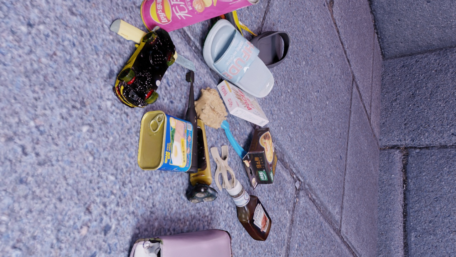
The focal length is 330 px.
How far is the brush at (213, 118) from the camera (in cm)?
76.5
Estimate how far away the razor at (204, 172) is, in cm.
65.8
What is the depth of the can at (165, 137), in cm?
58.3
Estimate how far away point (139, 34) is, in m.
0.60
